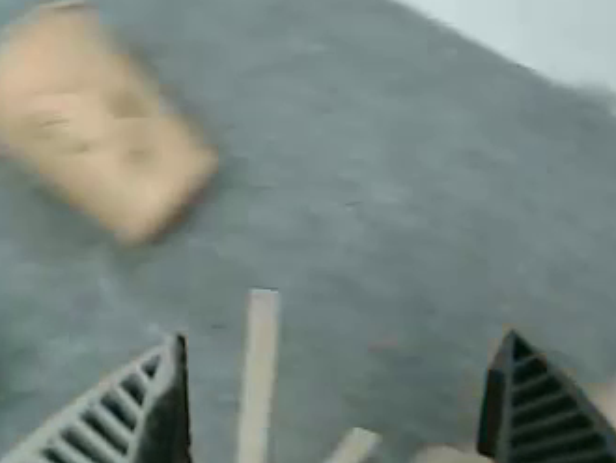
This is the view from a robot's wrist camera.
Euclidean the surface at (383, 364)–the surface at (534, 131): 7 inches.
